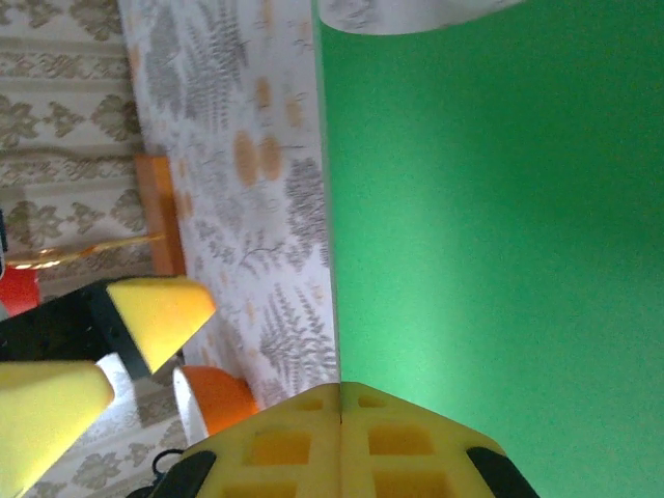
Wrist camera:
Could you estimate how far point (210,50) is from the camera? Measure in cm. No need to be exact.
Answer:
Somewhere near 30 cm.
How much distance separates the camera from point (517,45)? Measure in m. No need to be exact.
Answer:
It's about 0.12 m away.
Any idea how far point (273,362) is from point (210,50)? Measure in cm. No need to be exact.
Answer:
Estimated: 25 cm.
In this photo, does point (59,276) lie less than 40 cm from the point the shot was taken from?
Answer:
No
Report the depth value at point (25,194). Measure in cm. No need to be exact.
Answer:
Point (25,194) sits about 56 cm away.
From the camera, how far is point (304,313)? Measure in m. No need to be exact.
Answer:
I'd estimate 0.26 m.
